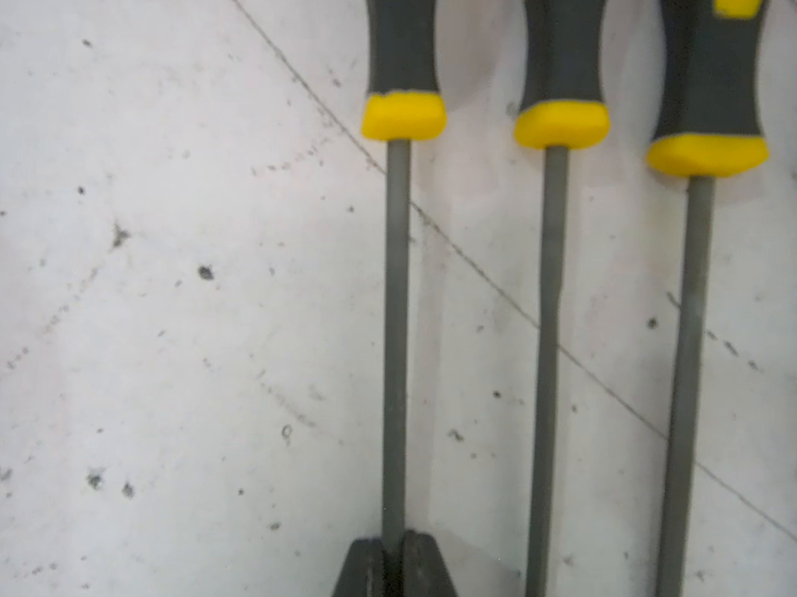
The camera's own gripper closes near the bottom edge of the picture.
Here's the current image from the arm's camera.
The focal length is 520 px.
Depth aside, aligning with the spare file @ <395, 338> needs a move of 0.0 in to the right and 1.4 in up.
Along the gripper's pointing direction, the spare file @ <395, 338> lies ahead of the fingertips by 0.6 in.
